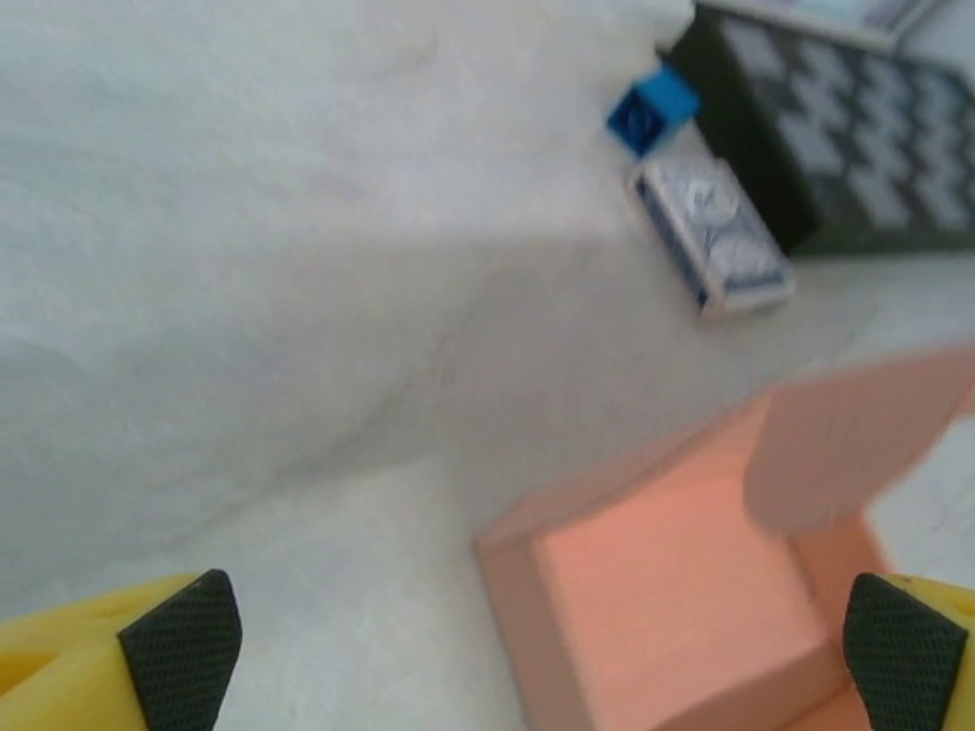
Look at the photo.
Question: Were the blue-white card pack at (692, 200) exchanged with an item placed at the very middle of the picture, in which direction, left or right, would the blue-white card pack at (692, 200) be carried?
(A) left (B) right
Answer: (A) left

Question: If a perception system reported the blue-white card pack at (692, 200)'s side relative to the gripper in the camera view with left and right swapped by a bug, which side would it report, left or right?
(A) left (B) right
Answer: (A) left

